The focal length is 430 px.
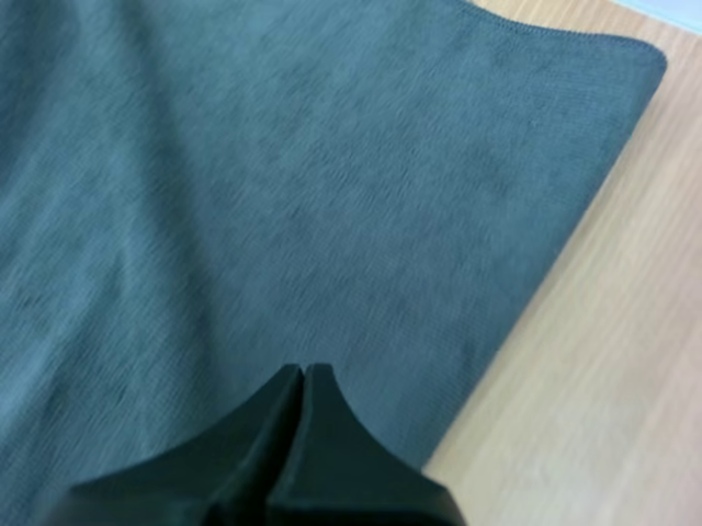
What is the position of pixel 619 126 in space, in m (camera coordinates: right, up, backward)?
(0.129, 0.069, -0.206)

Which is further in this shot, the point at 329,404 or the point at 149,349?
the point at 149,349

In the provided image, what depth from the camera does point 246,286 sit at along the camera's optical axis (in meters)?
0.20

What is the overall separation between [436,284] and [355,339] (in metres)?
0.04

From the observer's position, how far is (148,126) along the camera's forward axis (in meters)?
0.23

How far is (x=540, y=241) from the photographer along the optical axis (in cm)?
19.6

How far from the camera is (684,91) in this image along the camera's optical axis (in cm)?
20.6

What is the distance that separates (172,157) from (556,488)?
0.778 ft

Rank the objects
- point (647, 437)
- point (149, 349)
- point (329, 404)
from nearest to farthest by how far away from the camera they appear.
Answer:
point (329, 404)
point (647, 437)
point (149, 349)

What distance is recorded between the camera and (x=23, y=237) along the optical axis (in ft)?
0.73

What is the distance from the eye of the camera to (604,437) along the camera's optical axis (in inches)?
6.88

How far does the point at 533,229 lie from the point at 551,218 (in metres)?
0.01

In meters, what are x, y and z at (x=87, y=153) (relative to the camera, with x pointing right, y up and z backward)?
(-0.144, 0.061, -0.227)

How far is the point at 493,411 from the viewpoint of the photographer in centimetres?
18.1

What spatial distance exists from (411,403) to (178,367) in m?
0.11

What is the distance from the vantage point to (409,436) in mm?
184

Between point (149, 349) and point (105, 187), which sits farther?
point (105, 187)

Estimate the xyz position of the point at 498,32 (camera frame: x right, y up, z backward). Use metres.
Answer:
(0.076, 0.125, -0.224)

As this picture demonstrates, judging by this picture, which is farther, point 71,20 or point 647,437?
point 71,20

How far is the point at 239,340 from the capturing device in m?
0.20

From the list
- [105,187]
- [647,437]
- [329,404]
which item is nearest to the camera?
[329,404]

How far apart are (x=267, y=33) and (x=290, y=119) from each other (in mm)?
58

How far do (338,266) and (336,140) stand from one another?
0.219 feet
